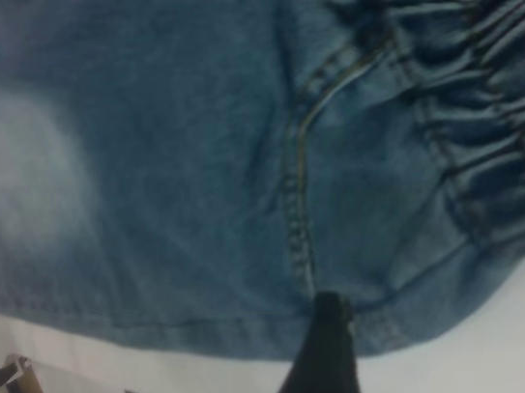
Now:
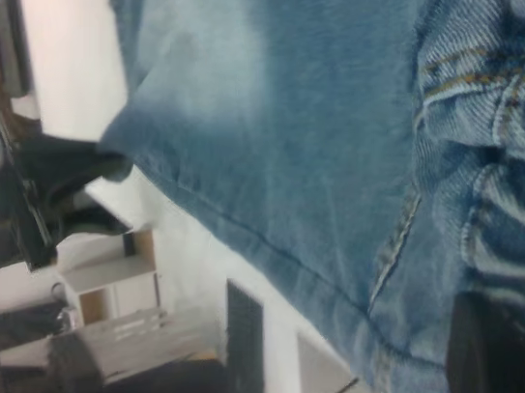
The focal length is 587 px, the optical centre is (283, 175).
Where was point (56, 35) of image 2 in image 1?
out of view
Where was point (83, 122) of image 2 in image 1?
out of view
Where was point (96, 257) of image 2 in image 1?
out of view
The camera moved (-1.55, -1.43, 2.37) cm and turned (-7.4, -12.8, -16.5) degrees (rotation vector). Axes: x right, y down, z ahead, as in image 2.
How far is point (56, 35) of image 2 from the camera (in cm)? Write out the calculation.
Match in image 1: out of view, so can't triangulate
Depth ≈ 70.3 cm
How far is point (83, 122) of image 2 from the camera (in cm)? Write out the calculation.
Match in image 1: out of view, so can't triangulate
Depth ≈ 66.6 cm
